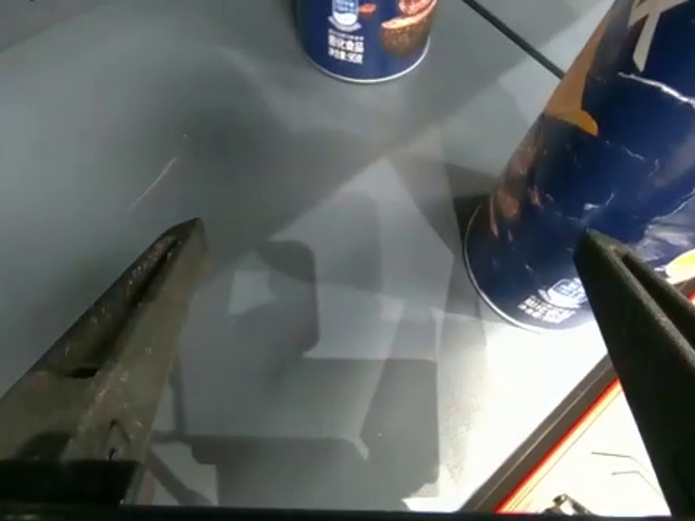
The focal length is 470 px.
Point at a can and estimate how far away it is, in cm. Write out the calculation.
Position in the image: (363, 37)
Opposite edges: (301, 41), (428, 41)
Size in the image = 428 - 301 = 127 px
Real size ≈ 6.1 cm
Distance = focal length * real size / size in the image = 470 * 6.1 / 127 = 22.6 cm
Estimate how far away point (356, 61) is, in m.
0.221
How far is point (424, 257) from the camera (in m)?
0.201
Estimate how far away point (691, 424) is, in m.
0.082
